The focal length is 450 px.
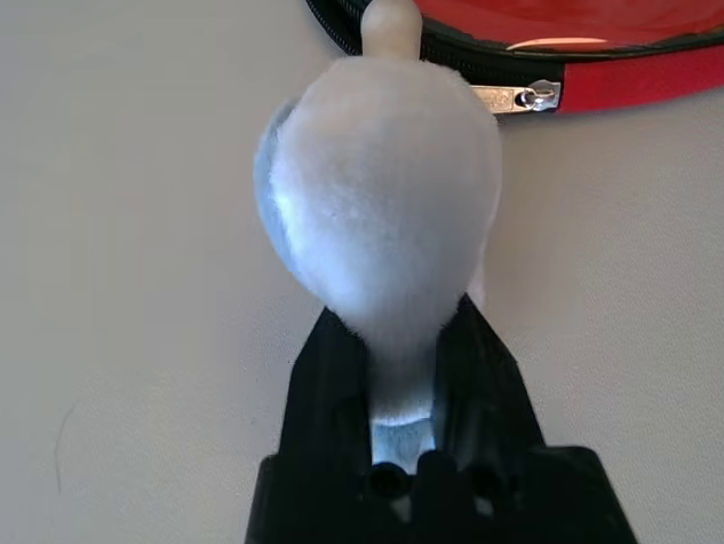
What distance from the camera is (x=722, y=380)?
0.134m

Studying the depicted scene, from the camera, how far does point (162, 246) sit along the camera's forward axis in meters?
0.173

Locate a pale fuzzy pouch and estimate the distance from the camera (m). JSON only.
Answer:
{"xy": [381, 191], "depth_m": 0.093}

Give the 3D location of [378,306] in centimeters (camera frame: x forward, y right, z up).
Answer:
(9.8, 0.3, -0.7)

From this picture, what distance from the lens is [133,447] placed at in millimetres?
159

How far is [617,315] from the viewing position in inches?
5.62

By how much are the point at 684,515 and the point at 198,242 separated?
0.590 ft

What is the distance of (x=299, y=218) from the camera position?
0.098m

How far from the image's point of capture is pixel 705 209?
0.145 meters

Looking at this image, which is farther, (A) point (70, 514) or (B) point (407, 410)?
(A) point (70, 514)

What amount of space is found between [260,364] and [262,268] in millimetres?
34

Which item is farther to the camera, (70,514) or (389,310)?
(70,514)

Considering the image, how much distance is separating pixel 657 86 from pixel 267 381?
0.525ft

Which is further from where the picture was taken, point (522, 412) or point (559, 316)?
point (559, 316)

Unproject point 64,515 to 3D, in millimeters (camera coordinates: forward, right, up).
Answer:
(157, -104, -86)

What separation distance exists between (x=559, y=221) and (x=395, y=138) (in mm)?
85

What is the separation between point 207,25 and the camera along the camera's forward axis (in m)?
0.192

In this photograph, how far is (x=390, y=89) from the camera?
97 millimetres
